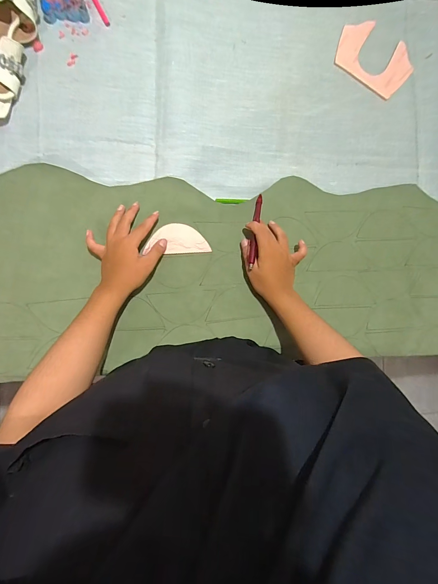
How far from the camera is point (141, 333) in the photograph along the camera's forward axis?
0.491m

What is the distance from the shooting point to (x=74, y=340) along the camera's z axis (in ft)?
1.275

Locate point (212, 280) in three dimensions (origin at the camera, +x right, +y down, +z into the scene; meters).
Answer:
(-0.011, -0.021, 0.517)

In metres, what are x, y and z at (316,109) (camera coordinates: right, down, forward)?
(0.179, -0.335, 0.547)

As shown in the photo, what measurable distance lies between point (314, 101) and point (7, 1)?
51.2cm

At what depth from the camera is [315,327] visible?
425 mm

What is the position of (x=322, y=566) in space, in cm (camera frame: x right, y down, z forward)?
(4.9, 13.0, 14.1)

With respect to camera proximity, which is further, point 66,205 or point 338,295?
point 338,295

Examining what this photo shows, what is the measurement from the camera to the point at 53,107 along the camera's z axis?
0.501 metres

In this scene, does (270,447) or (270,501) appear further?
(270,447)

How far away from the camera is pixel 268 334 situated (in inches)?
19.86

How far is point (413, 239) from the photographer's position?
1.842 feet

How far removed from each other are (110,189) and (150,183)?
67mm

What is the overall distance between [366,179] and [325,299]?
0.237 meters

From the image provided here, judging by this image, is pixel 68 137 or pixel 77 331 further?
pixel 68 137

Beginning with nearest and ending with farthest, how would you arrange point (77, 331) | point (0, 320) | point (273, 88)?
1. point (77, 331)
2. point (0, 320)
3. point (273, 88)

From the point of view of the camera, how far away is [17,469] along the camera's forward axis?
0.201 metres

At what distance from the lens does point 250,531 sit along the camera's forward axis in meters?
0.149

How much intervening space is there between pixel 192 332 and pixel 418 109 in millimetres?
597

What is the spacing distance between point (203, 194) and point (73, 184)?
0.705 feet

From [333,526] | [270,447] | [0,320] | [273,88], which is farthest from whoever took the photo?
[273,88]

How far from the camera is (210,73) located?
20.82 inches

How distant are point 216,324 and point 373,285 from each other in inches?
11.95
